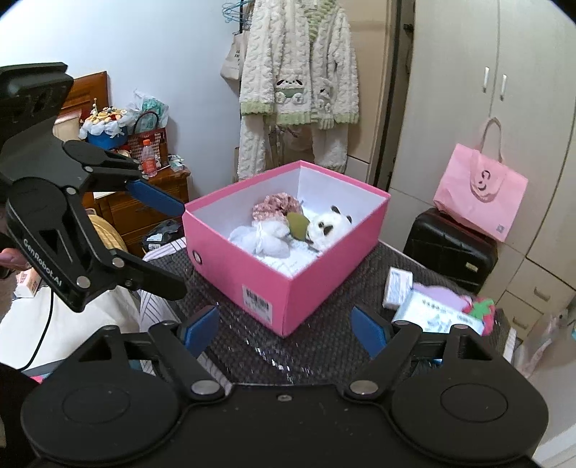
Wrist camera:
more distant: the black suitcase at (450, 248) or the panda plush at (329, 225) - The black suitcase
the spot at (346, 32) depth value - 87cm
the white soft toy at (268, 238) depth beyond the pink box at (274, 281) - 16cm
estimated depth of the robe at (299, 90) - 93cm
distance from camera to the small white packet at (396, 288) - 39cm
the olive ball at (297, 225) range from camera - 47cm
shallower of the pink scrunchie at (275, 209) and the red-green strawberry plush at (478, 310) - The red-green strawberry plush
depth of the spot at (349, 266) - 41cm
